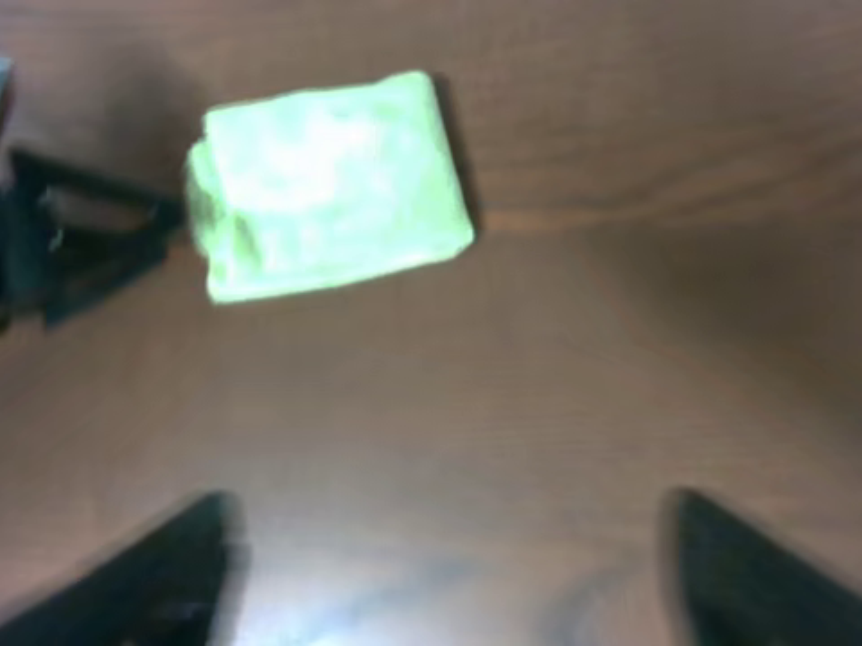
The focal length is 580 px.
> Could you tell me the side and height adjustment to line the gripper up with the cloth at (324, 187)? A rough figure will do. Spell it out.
Left: seven centimetres, up: one centimetre
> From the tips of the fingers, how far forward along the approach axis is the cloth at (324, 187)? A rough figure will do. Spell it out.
Twenty-four centimetres
